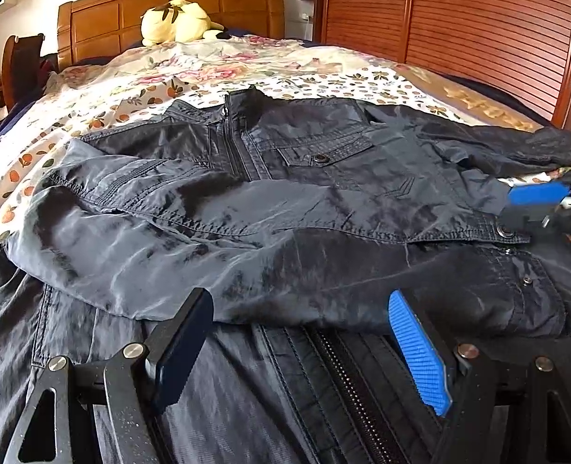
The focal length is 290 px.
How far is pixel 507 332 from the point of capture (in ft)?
0.380

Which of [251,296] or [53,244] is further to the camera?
[53,244]

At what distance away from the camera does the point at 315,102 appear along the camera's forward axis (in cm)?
43.9

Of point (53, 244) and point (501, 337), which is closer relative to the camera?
point (501, 337)

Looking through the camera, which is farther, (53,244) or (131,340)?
(53,244)

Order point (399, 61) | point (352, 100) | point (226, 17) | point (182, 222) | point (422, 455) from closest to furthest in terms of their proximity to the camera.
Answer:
point (422, 455), point (182, 222), point (352, 100), point (399, 61), point (226, 17)

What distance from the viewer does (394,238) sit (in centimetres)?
19.1

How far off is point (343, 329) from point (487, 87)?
2.870 ft

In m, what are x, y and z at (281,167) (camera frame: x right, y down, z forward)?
(-0.004, -0.068, 0.297)

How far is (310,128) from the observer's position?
0.366 meters

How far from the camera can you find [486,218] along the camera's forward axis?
193 millimetres

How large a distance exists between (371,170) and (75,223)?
0.292 metres

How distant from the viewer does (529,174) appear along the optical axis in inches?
12.26

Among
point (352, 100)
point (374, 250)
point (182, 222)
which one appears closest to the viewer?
point (374, 250)

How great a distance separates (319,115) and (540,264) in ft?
1.152

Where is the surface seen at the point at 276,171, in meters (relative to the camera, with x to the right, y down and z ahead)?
(-0.010, -0.062, 0.291)

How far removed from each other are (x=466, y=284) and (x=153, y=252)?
0.200 meters

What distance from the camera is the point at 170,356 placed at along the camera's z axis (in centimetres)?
7.2

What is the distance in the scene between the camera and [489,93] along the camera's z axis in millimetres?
586

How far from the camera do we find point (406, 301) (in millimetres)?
100

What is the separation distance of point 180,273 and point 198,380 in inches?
2.99

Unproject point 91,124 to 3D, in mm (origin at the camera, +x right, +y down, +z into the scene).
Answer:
(-345, -185, 400)

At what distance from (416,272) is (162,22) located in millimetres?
1612
